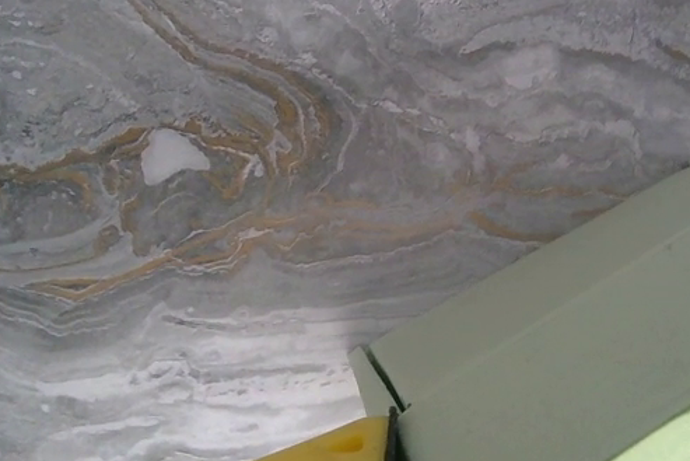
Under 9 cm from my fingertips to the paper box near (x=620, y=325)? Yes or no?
yes
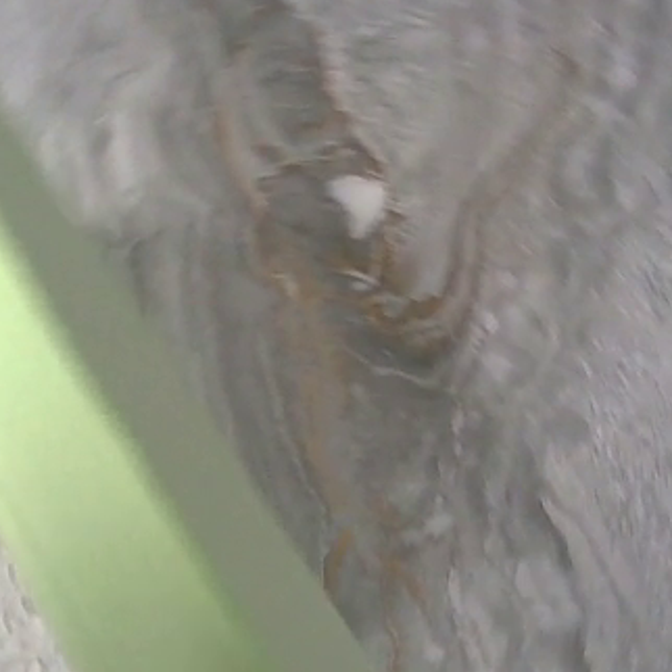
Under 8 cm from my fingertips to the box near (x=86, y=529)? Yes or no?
yes
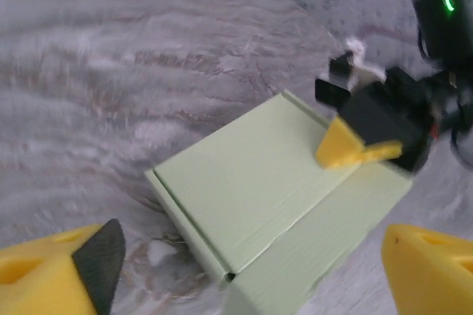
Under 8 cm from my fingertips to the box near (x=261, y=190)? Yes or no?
no
